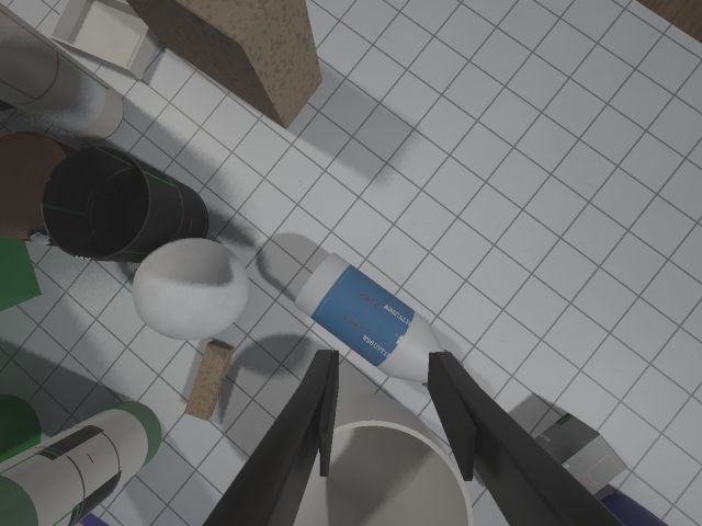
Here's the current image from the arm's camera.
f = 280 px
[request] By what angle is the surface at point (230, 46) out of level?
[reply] About 90°.
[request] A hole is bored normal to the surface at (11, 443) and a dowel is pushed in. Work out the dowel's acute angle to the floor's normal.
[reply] About 86°.
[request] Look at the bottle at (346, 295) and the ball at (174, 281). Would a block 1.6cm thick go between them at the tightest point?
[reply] Yes.
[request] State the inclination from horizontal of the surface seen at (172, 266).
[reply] About 24°.
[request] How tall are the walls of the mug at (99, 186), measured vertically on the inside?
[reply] About 6.2cm.
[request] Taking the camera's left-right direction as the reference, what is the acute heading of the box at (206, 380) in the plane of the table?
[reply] About 72°.
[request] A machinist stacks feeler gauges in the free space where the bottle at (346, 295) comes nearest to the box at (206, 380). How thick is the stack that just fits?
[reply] About 6.8cm.
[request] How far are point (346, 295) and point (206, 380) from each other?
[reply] About 13.8cm.
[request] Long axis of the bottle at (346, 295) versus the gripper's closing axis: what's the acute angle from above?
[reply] About 35°.
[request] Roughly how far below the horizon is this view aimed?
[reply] About 86°.
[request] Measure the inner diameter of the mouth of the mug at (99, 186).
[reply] About 7.0cm.
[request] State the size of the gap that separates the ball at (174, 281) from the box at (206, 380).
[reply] About 1.6cm.
